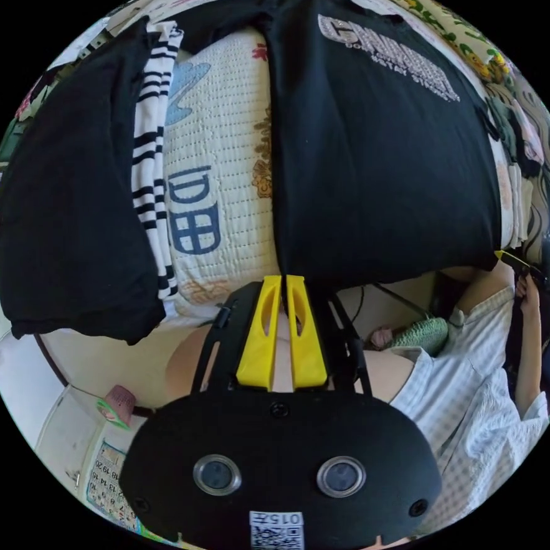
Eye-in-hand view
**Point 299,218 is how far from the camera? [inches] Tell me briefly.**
Close to 6.6 in.

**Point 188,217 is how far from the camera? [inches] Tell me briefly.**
Close to 6.1 in.

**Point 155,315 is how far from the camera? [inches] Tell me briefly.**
Close to 6.4 in.

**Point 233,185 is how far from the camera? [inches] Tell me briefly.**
Close to 6.1 in.

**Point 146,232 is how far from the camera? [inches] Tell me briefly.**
Close to 5.2 in.

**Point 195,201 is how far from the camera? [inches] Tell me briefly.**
Close to 6.0 in.

